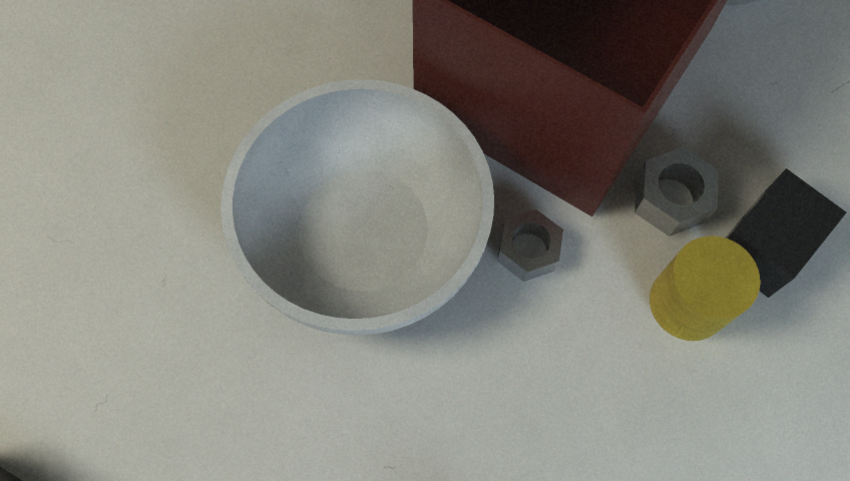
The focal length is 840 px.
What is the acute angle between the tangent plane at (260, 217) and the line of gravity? 39 degrees.
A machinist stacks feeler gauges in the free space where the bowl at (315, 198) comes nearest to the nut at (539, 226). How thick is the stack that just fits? 11 mm.
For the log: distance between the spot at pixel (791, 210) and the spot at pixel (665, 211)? 51 mm.
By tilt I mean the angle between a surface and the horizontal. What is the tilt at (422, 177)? 35 degrees.
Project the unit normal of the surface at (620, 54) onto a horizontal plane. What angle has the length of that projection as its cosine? 90 degrees.
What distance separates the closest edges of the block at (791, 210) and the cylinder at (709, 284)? 8 mm.
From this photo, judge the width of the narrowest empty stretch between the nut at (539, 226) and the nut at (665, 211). 38 mm.
